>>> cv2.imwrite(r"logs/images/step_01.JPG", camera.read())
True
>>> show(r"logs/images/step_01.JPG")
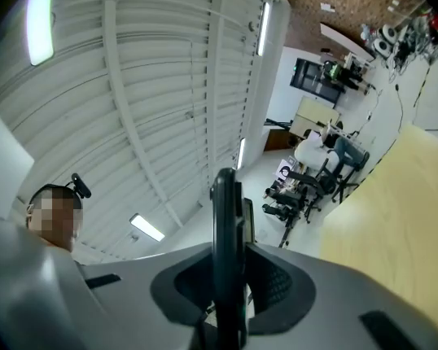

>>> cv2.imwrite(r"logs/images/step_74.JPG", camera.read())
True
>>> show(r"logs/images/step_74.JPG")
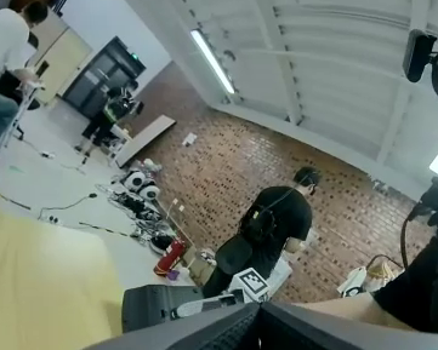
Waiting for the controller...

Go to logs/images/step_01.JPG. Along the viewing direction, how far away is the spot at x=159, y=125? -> 1.81 m
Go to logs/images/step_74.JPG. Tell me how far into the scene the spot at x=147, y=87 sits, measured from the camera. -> 8.03 m
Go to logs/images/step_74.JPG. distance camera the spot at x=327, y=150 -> 2.43 m
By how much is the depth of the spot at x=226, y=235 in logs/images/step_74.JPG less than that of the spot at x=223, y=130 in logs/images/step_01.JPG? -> 0.61 m
